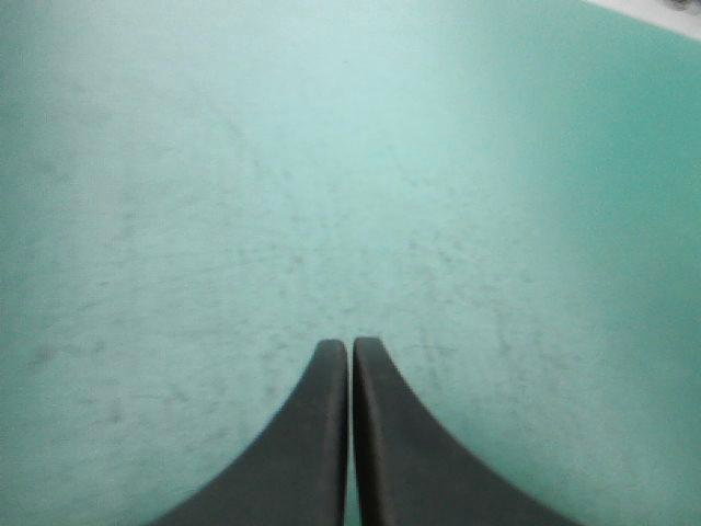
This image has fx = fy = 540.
How far is the spot at 249,450 from where the picture was taken? Answer in cm. Round it. Answer: 8 cm
What's the distance between the spot at 462,305 and the spot at 119,266? Answer in cm. Round it. Answer: 19 cm
Camera distance of the spot at 119,266? Answer in cm. Round it. Answer: 23 cm
Quick one: depth of the spot at 462,305? Answer in cm. Round it. Answer: 31 cm
